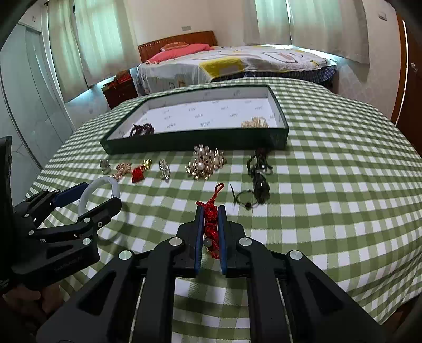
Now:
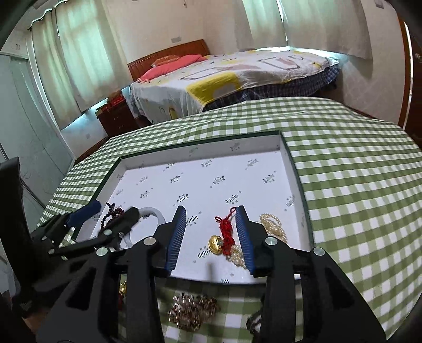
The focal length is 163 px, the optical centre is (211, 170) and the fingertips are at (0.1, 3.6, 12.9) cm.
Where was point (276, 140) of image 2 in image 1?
[264, 91]
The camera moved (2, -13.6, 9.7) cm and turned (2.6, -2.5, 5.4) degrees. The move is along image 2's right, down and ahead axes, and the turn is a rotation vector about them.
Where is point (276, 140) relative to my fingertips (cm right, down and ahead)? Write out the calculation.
Match in image 1: (264, 91)
Lens distortion: too large to triangulate
Estimated depth ≈ 24.7 cm
Right of the camera ≈ 10.7 cm
Down from the camera ≈ -4.9 cm
Offset = (right, down, depth) − fingertips = (10.7, -4.9, 24.7) − (0.1, 3.6, 12.9) = (10.6, -8.5, 11.8) cm
If I closed now, would that point be between the fingertips? no
